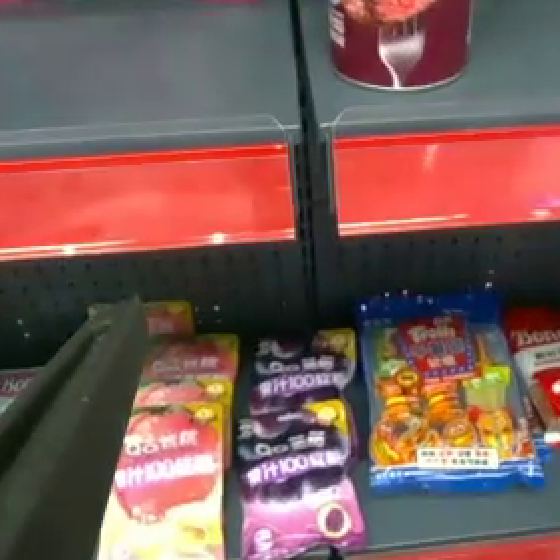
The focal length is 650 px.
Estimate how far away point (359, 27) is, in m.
0.274
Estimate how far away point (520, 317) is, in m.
0.743
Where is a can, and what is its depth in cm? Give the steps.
Location: (401, 19)
Edges: (331, 35), (470, 35)
Size in the image = 470 - 331 = 139 px
Actual size ~ 6.1 cm
Depth = focal length * actual size / size in the image = 650 * 6.1 / 139 = 28.5 cm
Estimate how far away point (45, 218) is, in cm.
26.1
